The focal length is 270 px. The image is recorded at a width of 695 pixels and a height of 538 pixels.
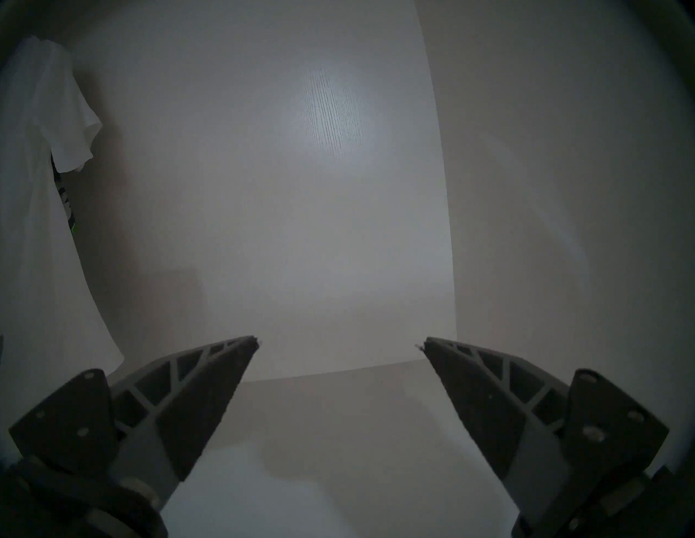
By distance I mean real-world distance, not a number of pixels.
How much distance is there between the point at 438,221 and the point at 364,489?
0.44 metres

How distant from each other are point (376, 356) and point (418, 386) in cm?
11.0

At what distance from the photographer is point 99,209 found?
470 millimetres

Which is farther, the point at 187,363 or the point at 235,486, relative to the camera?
the point at 235,486

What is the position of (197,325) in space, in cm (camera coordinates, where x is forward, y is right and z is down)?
(54.3, -32.1, 12.2)

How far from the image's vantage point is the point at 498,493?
0.26 m

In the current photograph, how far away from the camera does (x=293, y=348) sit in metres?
0.56

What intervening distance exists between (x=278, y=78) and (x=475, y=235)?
0.42m

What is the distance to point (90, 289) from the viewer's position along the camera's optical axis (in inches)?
20.53

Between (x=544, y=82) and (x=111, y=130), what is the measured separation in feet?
2.29

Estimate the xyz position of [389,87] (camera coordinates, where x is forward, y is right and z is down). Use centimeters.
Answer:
(43.0, 7.4, -31.5)

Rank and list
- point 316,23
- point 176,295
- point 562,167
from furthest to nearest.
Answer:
point 176,295
point 316,23
point 562,167

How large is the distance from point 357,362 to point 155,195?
1.751 ft

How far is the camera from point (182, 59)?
0.40 m

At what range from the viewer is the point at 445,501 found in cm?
27.4

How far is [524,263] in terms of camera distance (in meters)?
0.29

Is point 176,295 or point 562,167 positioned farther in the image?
point 176,295

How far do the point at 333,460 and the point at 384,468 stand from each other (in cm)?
7.6

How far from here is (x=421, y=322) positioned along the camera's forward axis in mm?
547

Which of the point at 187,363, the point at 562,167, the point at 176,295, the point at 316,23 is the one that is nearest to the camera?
the point at 187,363

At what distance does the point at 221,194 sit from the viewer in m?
0.47

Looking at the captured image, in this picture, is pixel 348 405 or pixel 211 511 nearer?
pixel 211 511

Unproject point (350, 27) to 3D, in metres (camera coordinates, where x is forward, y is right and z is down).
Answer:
(0.399, 0.006, -0.420)
